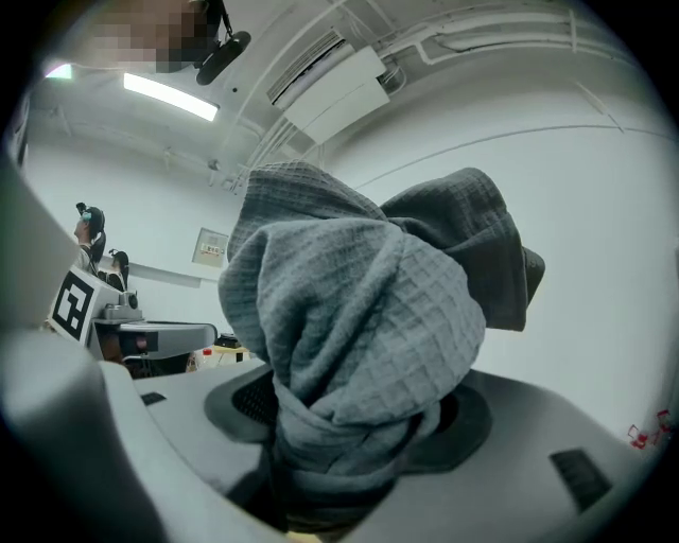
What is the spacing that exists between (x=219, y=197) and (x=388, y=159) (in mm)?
2688

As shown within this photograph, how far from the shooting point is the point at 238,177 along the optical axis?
2133 millimetres

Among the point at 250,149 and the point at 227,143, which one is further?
the point at 250,149

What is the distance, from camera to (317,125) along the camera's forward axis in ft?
4.19

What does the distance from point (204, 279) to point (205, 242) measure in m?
0.57

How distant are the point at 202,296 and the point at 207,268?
420 mm

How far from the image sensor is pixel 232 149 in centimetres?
171.4

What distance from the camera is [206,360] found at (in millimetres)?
447

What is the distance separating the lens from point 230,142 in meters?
1.58

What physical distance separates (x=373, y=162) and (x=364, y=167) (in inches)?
4.03

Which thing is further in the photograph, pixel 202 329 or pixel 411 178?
pixel 411 178

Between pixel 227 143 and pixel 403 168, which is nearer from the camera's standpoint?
pixel 403 168

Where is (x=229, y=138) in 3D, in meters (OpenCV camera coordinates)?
(-1.473, -1.753, 1.477)

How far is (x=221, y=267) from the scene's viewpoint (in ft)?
7.12

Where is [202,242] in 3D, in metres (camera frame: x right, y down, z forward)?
(-2.121, -0.446, 1.958)

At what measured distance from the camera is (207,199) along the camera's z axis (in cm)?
201.6

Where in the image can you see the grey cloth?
[362,338]

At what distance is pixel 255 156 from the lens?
181.7cm
